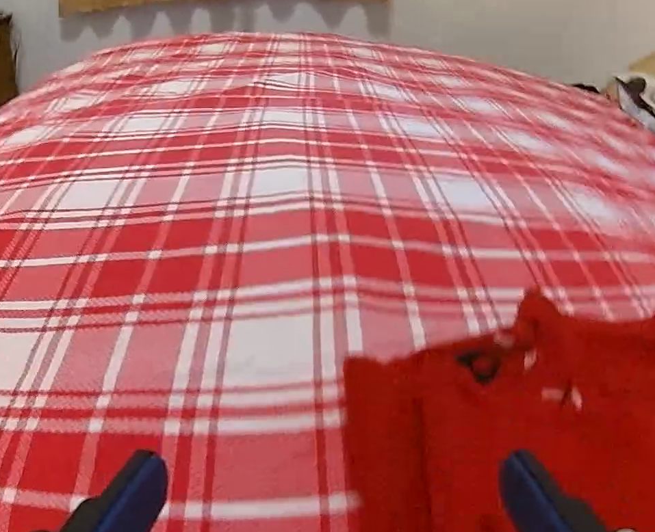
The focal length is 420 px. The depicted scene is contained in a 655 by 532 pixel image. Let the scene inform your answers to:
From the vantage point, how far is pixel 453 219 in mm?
319

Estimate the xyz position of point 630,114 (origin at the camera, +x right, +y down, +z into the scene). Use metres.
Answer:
(0.891, -0.500, 0.951)

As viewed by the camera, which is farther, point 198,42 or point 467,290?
point 198,42

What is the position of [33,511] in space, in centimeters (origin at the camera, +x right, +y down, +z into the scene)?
(-12.9, 9.9, 12.3)

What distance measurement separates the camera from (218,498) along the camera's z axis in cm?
14.4

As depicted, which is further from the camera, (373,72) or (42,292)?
(373,72)

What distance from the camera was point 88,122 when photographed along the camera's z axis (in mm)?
434

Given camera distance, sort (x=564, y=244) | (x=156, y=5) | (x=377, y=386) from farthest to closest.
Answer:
(x=156, y=5) > (x=564, y=244) > (x=377, y=386)

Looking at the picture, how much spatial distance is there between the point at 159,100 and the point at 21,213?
0.281 metres

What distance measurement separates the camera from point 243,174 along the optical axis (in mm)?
339

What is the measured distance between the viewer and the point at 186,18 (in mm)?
1580

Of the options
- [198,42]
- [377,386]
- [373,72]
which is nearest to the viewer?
[377,386]

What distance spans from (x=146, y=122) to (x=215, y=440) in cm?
39.5

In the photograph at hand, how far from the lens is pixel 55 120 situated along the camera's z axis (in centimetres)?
44.7

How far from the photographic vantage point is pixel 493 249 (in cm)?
29.4

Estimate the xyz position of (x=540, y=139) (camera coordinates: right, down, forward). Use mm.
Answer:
(305, -196, 533)

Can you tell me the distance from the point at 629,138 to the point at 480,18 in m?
1.307

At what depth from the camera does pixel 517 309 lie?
24.8 centimetres

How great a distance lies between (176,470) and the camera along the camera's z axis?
0.497 feet

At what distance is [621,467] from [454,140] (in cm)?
39.3

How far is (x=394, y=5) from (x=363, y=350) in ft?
6.297

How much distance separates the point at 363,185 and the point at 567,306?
185mm

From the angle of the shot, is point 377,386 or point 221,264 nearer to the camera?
point 377,386
